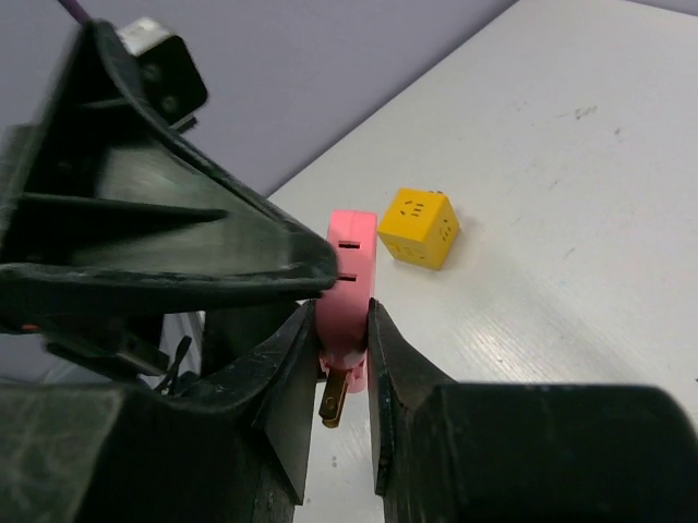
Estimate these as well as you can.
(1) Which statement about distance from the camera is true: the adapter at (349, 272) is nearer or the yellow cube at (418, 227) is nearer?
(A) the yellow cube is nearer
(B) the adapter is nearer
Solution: B
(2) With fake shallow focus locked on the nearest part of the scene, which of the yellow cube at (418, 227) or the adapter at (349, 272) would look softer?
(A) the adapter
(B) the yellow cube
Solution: B
